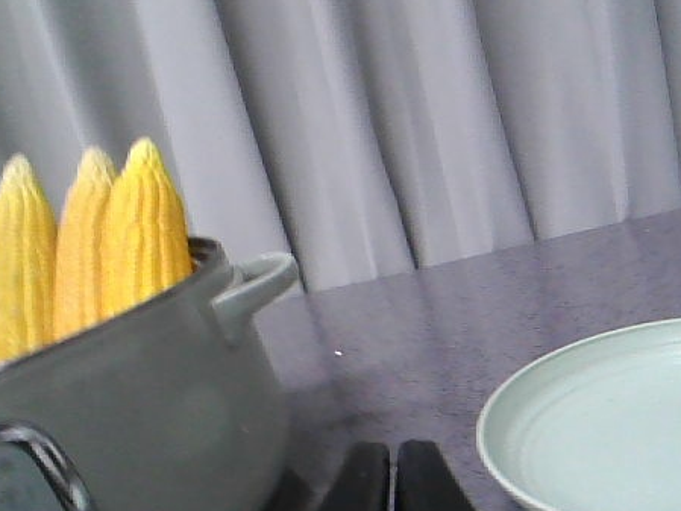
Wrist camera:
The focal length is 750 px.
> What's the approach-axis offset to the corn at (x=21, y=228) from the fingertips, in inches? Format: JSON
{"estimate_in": 13.6}
